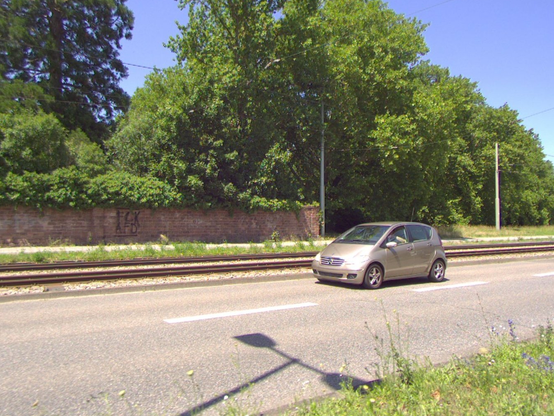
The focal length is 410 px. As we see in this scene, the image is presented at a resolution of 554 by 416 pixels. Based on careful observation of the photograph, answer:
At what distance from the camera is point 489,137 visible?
5268 centimetres

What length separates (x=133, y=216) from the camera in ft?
71.1

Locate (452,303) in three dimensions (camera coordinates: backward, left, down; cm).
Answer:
(-753, -305, 161)

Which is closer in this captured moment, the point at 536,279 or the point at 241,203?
the point at 536,279

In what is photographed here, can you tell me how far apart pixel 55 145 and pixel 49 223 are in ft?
12.7

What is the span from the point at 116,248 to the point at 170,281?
7892 mm

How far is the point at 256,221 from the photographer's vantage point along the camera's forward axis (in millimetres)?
26394

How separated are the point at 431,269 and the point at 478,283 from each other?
130cm

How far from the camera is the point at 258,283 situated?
31.7 ft

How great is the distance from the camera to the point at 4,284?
7.99 meters

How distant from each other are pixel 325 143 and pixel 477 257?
16427 millimetres

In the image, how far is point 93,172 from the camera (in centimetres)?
2077

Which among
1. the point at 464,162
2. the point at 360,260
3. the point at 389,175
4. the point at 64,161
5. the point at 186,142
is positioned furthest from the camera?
the point at 464,162

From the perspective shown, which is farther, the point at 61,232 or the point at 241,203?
the point at 241,203

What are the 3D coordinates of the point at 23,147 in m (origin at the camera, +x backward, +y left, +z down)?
(-18.38, 12.14, -2.78)

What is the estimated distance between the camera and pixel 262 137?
88.7 ft

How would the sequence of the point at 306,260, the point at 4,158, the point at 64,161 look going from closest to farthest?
the point at 306,260 → the point at 4,158 → the point at 64,161

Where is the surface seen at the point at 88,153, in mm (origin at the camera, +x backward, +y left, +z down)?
(-20802, 10068, -2791)

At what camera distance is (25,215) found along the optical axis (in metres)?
18.6

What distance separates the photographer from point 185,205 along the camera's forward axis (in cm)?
2350

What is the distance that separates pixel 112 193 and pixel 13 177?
15.1 feet

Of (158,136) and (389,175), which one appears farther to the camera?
(389,175)

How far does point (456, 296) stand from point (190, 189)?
57.2 feet
